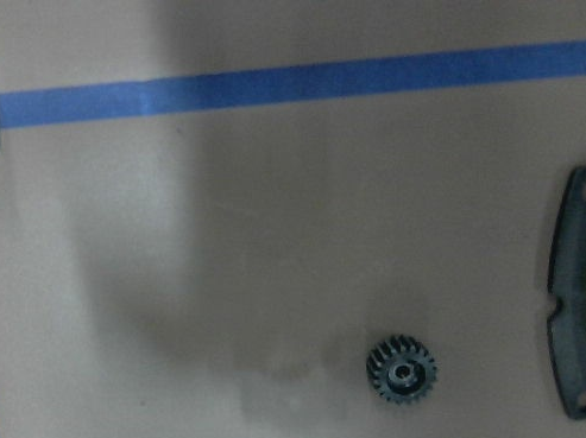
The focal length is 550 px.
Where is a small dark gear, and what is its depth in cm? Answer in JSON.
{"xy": [401, 368], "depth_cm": 18.8}
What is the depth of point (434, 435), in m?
0.200
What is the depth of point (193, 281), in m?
0.180
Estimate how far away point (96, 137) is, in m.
0.165
